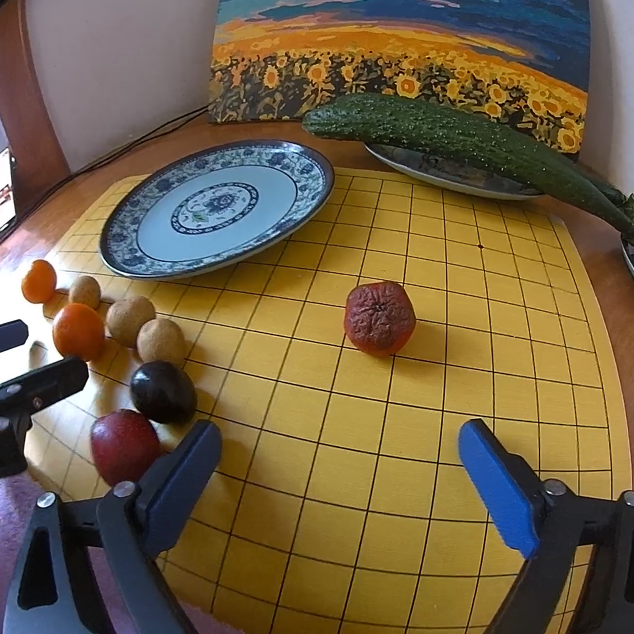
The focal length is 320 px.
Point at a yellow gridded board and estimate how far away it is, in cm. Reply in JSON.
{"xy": [339, 530], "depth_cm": 9.7}
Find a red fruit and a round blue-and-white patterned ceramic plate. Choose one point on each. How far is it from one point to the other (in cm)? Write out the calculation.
Red fruit: at (379, 317), depth ~ 11.8 cm
Round blue-and-white patterned ceramic plate: at (219, 204), depth ~ 20.1 cm
Difference in the image plane ~ 13.4 cm
Depth difference = 20.1 - 11.8 = 8.3 cm
Distance = sqrt(difference in the image plane**2 + depth difference**2) = sqrt(13.4**2 + 8.3**2) = 15.8 cm
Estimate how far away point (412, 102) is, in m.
0.213
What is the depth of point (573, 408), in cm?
11.9
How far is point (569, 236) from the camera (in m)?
0.194
